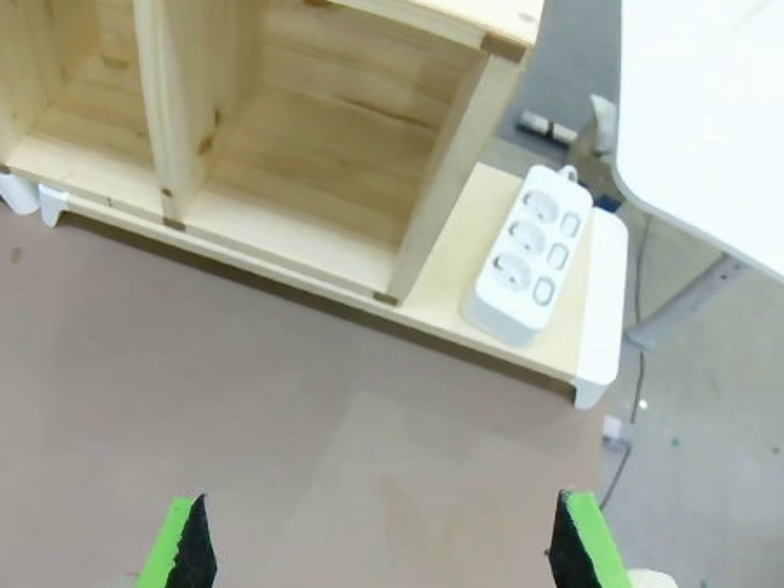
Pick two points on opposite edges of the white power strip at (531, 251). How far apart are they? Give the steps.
True size ~ 6.8 cm
Edges: (499, 235), (567, 269)
Size in the image = sqrt((567 - 499)**2 + (269 - 235)**2) = 76 px
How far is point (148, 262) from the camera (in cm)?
55.8
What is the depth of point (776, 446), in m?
1.687
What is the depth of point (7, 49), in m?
0.428
